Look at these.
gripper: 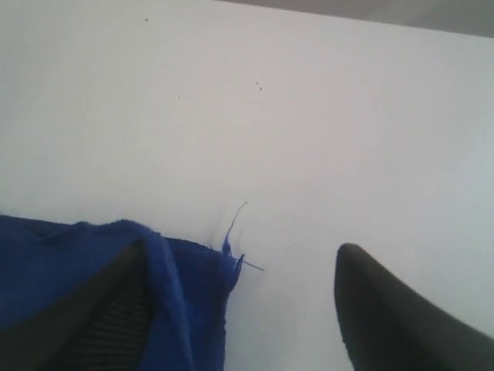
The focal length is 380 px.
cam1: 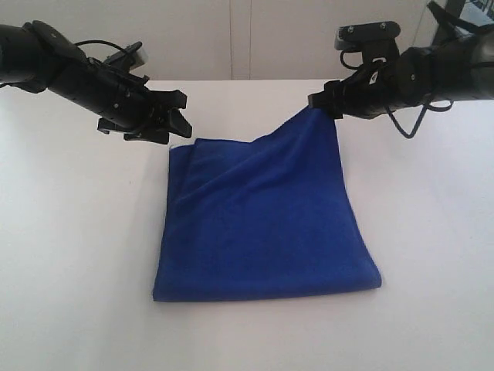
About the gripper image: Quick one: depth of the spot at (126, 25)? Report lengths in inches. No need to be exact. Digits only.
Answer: 13
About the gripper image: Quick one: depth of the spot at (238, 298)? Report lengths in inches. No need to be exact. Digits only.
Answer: 9
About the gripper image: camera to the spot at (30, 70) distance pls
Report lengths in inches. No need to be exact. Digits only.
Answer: 12
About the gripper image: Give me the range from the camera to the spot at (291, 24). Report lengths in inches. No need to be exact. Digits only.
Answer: 13
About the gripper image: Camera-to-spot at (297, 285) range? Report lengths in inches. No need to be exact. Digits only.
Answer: 9
